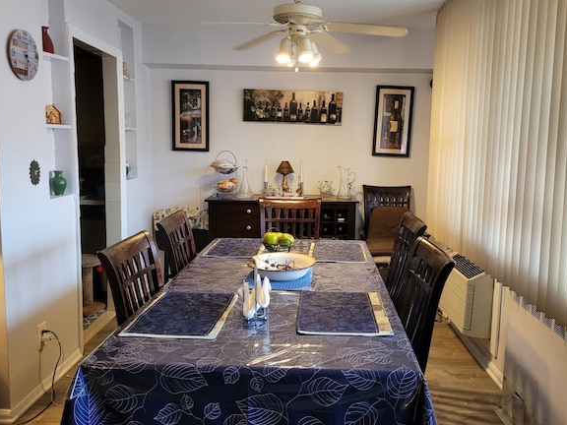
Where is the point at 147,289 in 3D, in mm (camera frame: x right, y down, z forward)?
(-573, 325, 1968)

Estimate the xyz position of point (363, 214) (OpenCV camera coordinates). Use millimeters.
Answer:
(779, 24, 4479)

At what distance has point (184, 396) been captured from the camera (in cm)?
126

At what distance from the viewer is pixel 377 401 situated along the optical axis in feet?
4.06

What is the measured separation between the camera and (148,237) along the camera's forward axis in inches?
80.4

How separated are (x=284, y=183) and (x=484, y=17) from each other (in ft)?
7.69

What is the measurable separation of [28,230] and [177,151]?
225 centimetres

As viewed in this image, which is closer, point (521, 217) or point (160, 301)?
point (160, 301)

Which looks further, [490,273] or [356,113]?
[356,113]

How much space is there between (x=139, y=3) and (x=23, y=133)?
65.0 inches

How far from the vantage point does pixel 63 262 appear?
282 centimetres

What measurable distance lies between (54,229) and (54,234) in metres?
0.03

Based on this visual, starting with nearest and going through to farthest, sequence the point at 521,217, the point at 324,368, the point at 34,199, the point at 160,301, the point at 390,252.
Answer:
the point at 324,368, the point at 160,301, the point at 521,217, the point at 34,199, the point at 390,252

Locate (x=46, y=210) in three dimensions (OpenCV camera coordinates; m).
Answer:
(-1.31, -0.01, 2.60)

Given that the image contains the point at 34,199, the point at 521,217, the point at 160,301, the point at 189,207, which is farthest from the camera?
the point at 189,207

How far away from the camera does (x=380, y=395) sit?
48.7 inches

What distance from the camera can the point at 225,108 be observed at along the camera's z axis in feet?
14.7

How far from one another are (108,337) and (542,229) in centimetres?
170

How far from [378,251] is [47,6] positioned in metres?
2.95

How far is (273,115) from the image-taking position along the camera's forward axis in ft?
14.6

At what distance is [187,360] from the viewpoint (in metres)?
1.29

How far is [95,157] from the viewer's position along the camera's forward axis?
12.6ft

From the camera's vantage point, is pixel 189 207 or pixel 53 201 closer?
pixel 53 201
